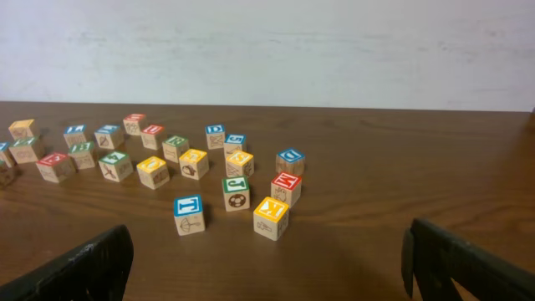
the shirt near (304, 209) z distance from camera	Can't see any shirt.
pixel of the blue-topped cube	(188, 211)
